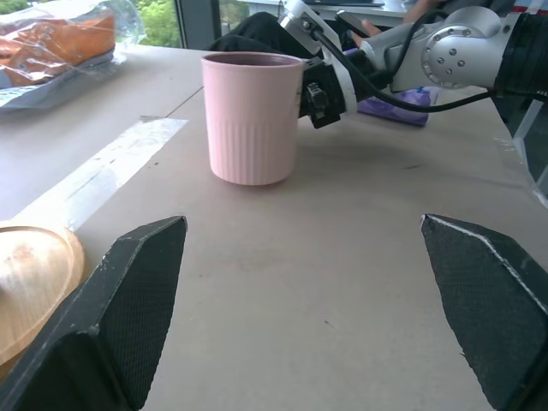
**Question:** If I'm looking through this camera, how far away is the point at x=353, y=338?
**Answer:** 18.4 cm

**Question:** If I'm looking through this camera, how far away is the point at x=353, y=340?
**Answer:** 18.3 cm

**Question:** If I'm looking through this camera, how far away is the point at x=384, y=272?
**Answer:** 21.9 cm

